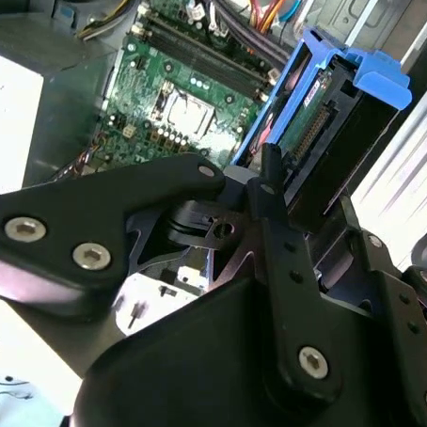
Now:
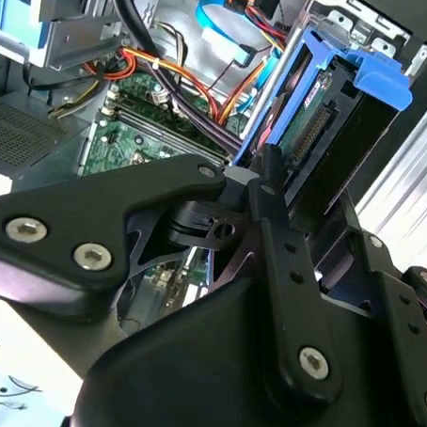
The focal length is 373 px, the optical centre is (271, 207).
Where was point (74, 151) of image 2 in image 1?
[99, 81]
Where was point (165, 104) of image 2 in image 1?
[199, 23]
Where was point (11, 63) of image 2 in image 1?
out of view
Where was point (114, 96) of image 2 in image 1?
[145, 12]
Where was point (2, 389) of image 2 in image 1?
[7, 378]
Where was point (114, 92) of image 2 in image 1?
[146, 8]
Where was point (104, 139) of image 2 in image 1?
[132, 64]
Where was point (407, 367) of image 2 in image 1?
on the gripper
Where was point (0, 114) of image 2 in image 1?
[25, 25]
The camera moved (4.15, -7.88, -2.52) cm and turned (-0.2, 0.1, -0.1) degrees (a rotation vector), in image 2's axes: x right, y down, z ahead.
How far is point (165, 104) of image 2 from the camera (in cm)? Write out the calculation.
Same point in image 1: (199, 23)
Lens distortion: small
With the camera's turn undone = (199, 23) rotated by (0.2, -0.1, 0.1) degrees = (199, 21)
Shift in y = 21 − 104 = -83 px
Pixels from centre = 21 − 207 = -186 px
Depth = (focal length × move down − pixels from centre × move ahead) / shift = (373 × (-7.88) − (-186) × (-2.52)) / (-83) = (-2939.24 − 468.72) / (-83) = -3407.96 / (-83) = 41.1 cm
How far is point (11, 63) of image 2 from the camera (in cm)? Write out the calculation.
Same point in image 1: out of view, so can't triangulate
Estimated depth ≈ 40.4 cm
